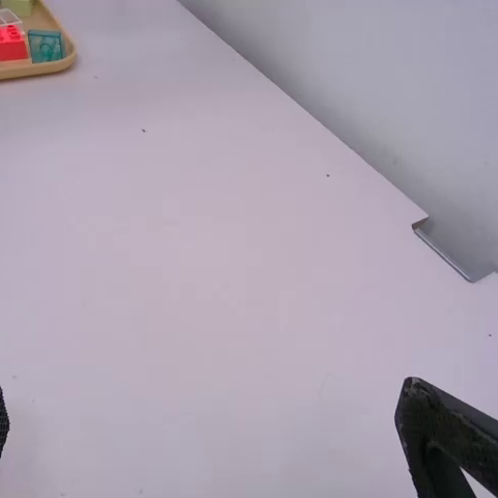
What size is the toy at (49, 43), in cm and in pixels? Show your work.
Physical size ≈ 3.2 cm
Edges: (30, 46), (62, 42)
Apparent size = √((62 - 30)² + (46 - 42)²) = 32 px
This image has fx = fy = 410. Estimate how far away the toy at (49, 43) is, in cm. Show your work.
Depth = focal length · physical size / apparent size = 410 · 3.2 / 32 = 41.0 cm
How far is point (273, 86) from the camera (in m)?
0.464
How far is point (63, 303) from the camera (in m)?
0.255
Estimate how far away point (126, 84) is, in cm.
42.6
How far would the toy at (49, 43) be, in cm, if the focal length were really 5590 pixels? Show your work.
Depth = focal length · physical size / apparent size = 5590 · 3.2 / 32 = 559.0 cm
